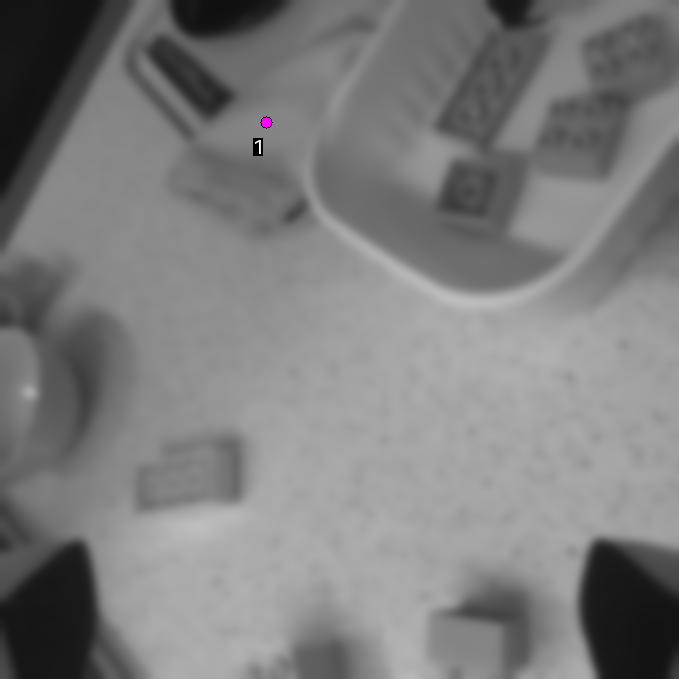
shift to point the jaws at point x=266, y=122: 4.0 cm to the left, 0.3 cm up.
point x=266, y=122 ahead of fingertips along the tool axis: 34.8 cm.
